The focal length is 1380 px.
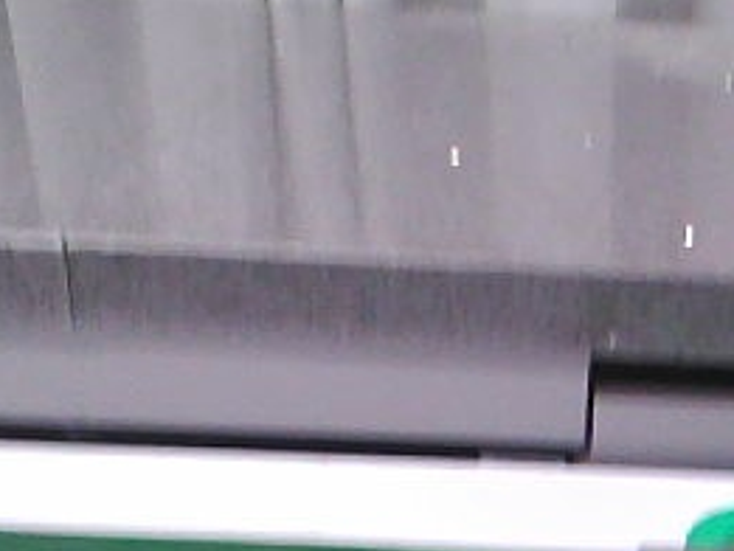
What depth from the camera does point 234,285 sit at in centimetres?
59.2

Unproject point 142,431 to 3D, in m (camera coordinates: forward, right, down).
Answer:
(0.636, -0.100, 0.070)

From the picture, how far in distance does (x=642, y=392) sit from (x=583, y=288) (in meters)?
0.060

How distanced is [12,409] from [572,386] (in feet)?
0.811

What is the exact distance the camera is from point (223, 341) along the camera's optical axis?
0.604 meters

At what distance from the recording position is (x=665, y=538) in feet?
1.800

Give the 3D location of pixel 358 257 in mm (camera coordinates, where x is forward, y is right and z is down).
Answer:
(583, -3, -7)

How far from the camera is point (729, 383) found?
1.939 ft

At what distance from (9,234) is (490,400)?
0.211 m

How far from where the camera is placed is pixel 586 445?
0.611 m

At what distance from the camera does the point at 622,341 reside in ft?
1.896

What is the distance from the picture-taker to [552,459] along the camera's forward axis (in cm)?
61.3

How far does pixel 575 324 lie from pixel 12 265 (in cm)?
23.4

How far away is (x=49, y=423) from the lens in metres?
0.639

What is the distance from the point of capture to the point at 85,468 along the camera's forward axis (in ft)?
2.016

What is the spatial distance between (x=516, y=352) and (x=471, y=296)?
32 mm

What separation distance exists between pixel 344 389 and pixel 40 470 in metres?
0.133

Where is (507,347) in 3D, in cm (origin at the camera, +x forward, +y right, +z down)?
(58.7, 5.9, 3.0)
